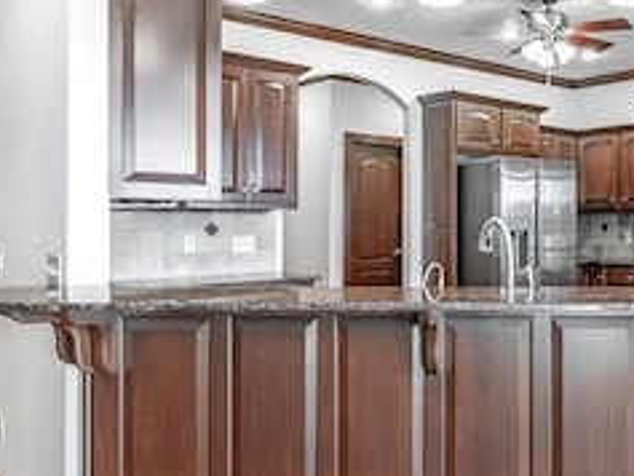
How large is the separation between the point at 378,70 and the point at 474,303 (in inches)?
166

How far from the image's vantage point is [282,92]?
189 inches

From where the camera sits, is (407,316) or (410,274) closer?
(407,316)

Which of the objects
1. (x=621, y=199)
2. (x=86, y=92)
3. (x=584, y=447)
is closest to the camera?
(x=584, y=447)

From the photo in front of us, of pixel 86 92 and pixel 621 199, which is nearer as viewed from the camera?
pixel 86 92

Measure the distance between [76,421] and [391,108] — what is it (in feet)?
18.5

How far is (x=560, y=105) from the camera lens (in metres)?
7.31

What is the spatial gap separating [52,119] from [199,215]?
5.26ft

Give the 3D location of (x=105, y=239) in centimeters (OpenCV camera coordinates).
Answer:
(-68, 0, 291)

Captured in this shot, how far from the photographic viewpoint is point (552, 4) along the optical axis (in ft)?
15.8

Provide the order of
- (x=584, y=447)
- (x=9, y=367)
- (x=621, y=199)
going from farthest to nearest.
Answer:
(x=621, y=199)
(x=9, y=367)
(x=584, y=447)

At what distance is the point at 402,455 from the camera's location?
2419 mm

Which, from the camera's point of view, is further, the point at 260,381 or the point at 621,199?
the point at 621,199

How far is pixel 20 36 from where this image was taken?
3377mm

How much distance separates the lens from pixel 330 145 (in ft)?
25.2

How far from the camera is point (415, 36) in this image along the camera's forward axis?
5953 mm

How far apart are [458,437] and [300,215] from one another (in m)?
5.52

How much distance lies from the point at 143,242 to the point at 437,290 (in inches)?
86.3

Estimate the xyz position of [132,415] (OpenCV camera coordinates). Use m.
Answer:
(-0.53, 0.54, 2.61)

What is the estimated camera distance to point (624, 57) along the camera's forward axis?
625cm

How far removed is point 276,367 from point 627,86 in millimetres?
5532

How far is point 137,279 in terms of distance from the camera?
4.23 meters

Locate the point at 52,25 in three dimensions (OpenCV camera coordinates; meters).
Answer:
(-0.86, -0.73, 2.95)
